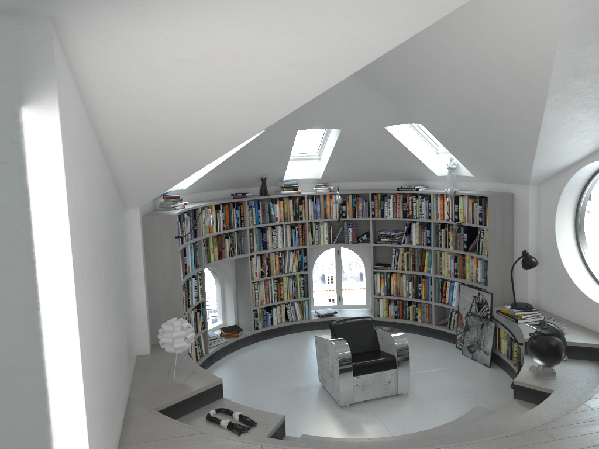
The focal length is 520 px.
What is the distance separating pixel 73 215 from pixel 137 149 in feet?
4.32

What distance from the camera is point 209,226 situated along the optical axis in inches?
261

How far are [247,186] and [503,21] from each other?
474cm

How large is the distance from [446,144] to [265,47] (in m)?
3.91

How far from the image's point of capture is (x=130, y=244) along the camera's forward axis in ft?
16.6

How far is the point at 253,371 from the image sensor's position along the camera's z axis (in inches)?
250

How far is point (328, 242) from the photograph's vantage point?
7.69m

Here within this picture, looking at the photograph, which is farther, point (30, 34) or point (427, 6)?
point (427, 6)

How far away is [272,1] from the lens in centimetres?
246

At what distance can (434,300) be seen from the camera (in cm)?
717

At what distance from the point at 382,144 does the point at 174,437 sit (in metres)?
4.48

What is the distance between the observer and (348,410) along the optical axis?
5.30 metres

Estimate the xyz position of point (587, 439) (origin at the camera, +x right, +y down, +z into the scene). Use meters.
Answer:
(1.89, 1.52, 3.41)

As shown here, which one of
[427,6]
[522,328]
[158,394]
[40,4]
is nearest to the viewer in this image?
[40,4]

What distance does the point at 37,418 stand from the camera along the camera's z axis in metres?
2.51

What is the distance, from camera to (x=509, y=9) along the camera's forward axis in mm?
3075

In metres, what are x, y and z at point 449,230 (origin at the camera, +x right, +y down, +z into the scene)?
(2.01, 0.29, 6.95)

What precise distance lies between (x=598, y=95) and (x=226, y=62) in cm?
286

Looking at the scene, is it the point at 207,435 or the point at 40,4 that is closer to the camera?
the point at 40,4

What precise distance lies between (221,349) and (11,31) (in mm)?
5192

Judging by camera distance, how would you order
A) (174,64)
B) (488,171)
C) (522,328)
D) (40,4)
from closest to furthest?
(40,4) < (174,64) < (522,328) < (488,171)

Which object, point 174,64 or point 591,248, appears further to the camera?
point 591,248

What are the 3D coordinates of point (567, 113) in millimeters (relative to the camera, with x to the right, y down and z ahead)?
(2150, -770, 4165)
